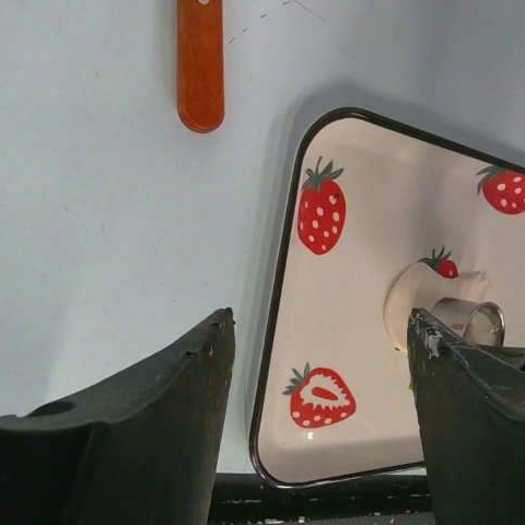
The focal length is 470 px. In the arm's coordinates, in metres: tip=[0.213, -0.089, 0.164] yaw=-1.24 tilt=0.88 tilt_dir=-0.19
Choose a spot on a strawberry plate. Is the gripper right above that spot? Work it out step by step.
Strawberry plate: at (404, 199)
Spot straight below the gripper: (187, 263)
Offset right in the image ≈ 0.167 m
Offset up in the image ≈ 0.037 m
Image right, in the arm's axes = (cos(yaw), sin(yaw)) = (cos(-1.24), sin(-1.24)) = (0.325, -0.946)
Image up, in the arm's axes = (-sin(yaw), cos(yaw)) = (0.946, 0.325)
Move = offset right × image right + offset up × image up = 0.167 × (0.325, -0.946) + 0.037 × (0.946, 0.325) = (0.089, -0.146) m
New position = tip + move = (0.213, -0.089) + (0.089, -0.146) = (0.302, -0.235) m
Distance to move = √(0.089² + (-0.146)²) = 0.171 m
Lined up (within 0.02 m)? 0.171 ≥ 0.02, so no
